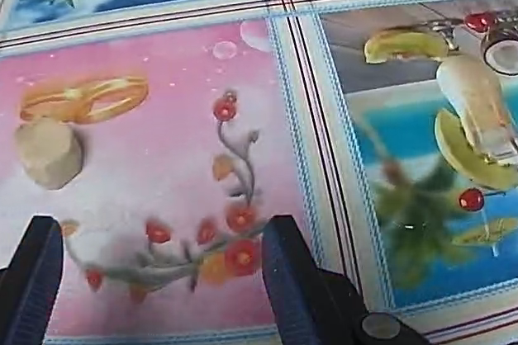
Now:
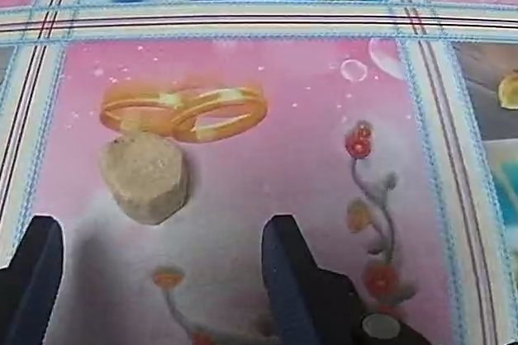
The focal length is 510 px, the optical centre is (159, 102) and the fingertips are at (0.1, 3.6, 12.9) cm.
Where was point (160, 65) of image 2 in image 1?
[67, 67]
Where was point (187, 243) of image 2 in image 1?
[82, 200]
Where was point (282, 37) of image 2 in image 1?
[166, 31]
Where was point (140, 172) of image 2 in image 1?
[38, 147]
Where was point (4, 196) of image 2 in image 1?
out of view
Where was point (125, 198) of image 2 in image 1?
[28, 168]
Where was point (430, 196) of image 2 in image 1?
[289, 145]
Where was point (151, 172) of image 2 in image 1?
[45, 145]
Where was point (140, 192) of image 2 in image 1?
[38, 161]
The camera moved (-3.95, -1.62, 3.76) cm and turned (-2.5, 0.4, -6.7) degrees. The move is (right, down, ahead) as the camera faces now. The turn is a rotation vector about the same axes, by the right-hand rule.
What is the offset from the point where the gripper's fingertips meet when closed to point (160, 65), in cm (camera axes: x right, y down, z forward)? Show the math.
Same point in image 1: (67, 67)
Lens distortion: small
With the camera's turn undone = (67, 67) rotated by (2.5, -0.4, 6.7) degrees = (69, 34)
Shift in x = 69 - 160 = -91 px
Pixels from centre = 69 - 159 = -90 px
Depth = (focal length · move right - pixels from centre · move ahead) / shift = (510 · (-3.95) - (-90) · 3.76) / (-91) = (-2014.5 - (-338.4)) / (-91) = -1676.1 / (-91) = 18.4 cm
Right of the camera = (x - centre x) · depth / focal length = (160 - 159) · 18.4 / 510 = 0.0 cm
Down from the camera = (y - centre y) · depth / focal length = (65 - 102) · 18.4 / 510 = -1.3 cm
From the fingertips = (right, down, depth) - fingertips = (0.0, -1.3, 18.4) - (0.1, 3.6, 12.9) = (-0.1, -4.9, 5.5) cm
Would closing now pinch that exact spot? no
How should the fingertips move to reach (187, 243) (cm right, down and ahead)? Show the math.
Same point in image 1: (82, 200)
Lens distortion: small
With the camera's turn undone = (82, 200) rotated by (2.5, -0.4, 6.7) degrees = (69, 167)
Shift in x = 69 - 187 = -118 px
Pixels from centre = 69 - 159 = -90 px
Depth = (focal length · move right - pixels from centre · move ahead) / shift = (510 · (-3.95) - (-90) · 3.76) / (-118) = (-2014.5 - (-338.4)) / (-118) = -1676.1 / (-118) = 14.2 cm
Right of the camera ≈ 0.8 cm
Down from the camera ≈ 4.1 cm
From the fingertips = (right, down, depth) - fingertips = (0.8, 4.1, 14.2) - (0.1, 3.6, 12.9) = (0.7, 0.5, 1.3) cm
Would closing now pinch that exact spot? maybe
